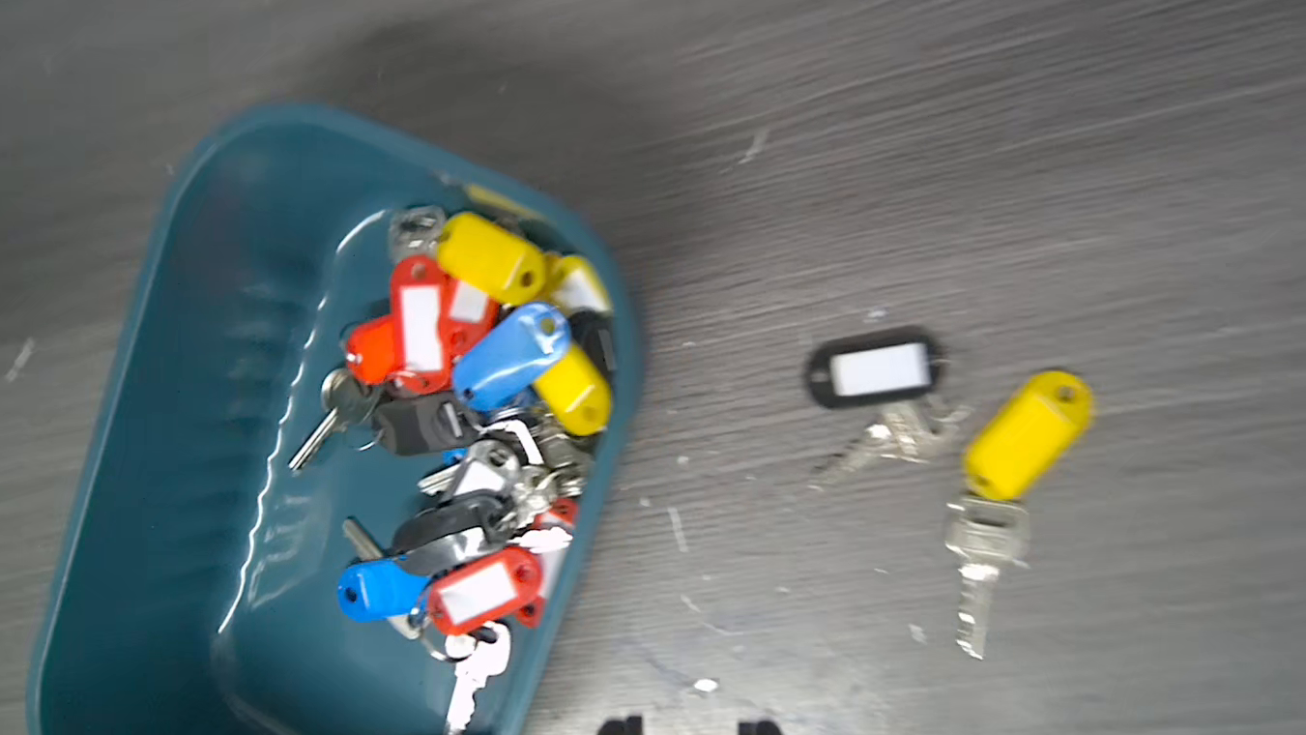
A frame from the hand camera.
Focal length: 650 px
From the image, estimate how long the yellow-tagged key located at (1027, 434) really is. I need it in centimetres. That's around 5.1 cm.
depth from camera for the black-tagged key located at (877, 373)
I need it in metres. The black-tagged key located at (877, 373) sits about 0.232 m away.
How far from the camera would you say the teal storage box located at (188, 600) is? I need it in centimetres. Its depth is about 25.7 cm.
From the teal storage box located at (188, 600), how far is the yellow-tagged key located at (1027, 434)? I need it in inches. Best guess: 12.7 in.
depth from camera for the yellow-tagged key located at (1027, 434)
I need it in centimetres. 22.3 cm.
